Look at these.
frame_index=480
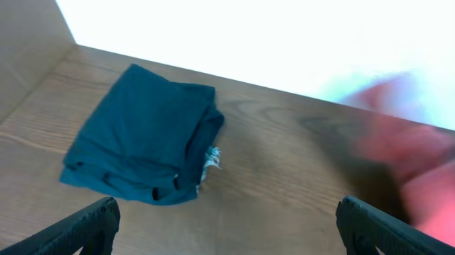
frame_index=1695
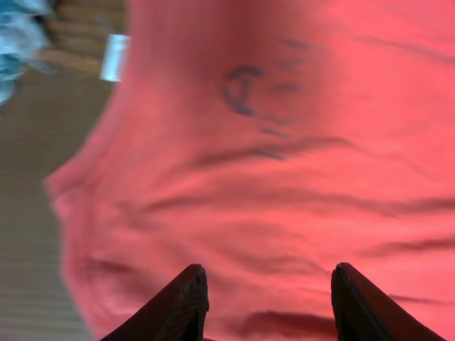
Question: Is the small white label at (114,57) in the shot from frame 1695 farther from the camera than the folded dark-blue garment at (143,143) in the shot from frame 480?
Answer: No.

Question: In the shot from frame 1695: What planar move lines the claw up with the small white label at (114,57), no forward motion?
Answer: Left by 10.7 centimetres, then up by 5.0 centimetres.

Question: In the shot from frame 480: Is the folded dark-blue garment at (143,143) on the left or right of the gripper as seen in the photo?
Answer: Left.

